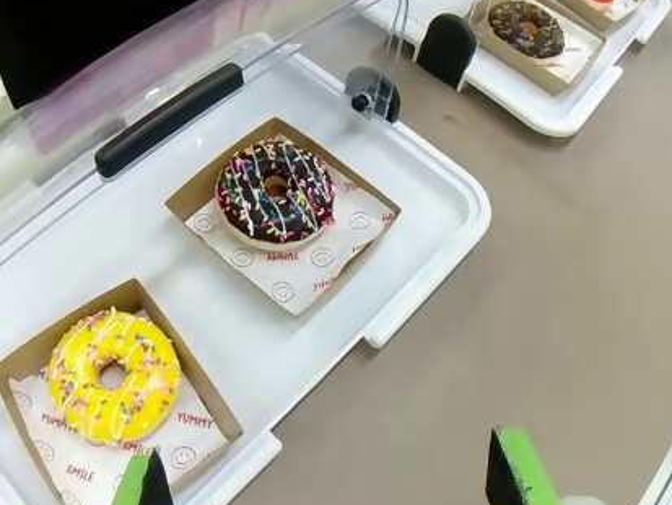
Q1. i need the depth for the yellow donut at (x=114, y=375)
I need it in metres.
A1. About 0.393 metres.

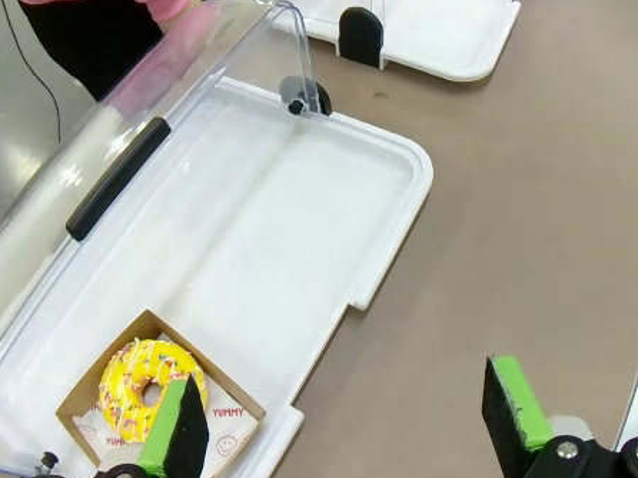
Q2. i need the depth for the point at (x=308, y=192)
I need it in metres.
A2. About 0.510 metres.

